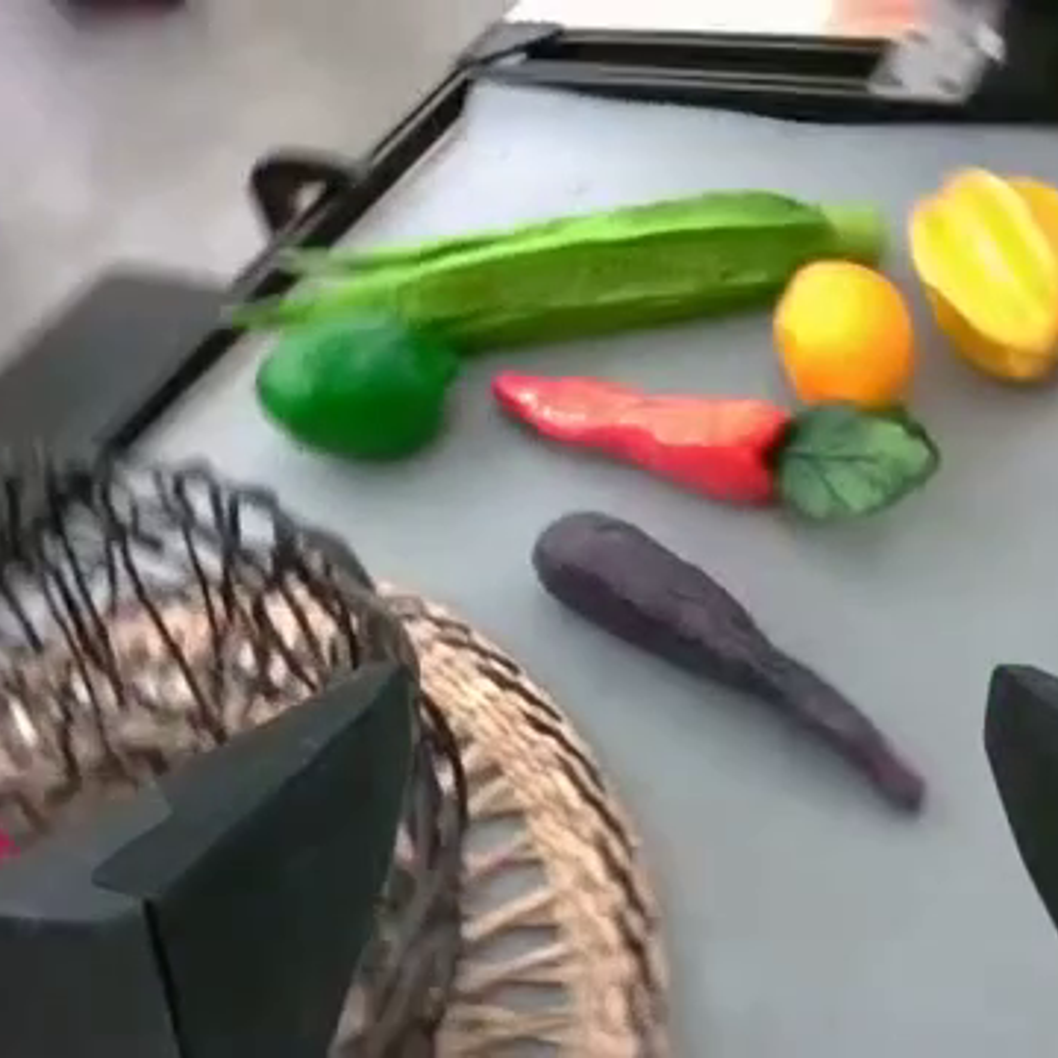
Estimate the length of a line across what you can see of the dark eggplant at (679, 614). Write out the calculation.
True size ≈ 14.5 cm
Edge pixels: (544, 533), (896, 746)
Size in pixels = √((896 − 544)² + (746 − 533)²) = 411 px
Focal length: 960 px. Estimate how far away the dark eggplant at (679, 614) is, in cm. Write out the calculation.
Distance from the camera = focal length × true size / size in pixels = 960 × 14.5 / 411 = 33.9 cm
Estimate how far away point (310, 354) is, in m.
0.417
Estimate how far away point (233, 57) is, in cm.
282.0
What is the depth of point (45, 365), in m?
2.006
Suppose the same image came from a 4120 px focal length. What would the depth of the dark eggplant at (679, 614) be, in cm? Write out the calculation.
Distance from the camera = focal length × true size / size in pixels = 4120 × 14.5 / 411 = 145.4 cm
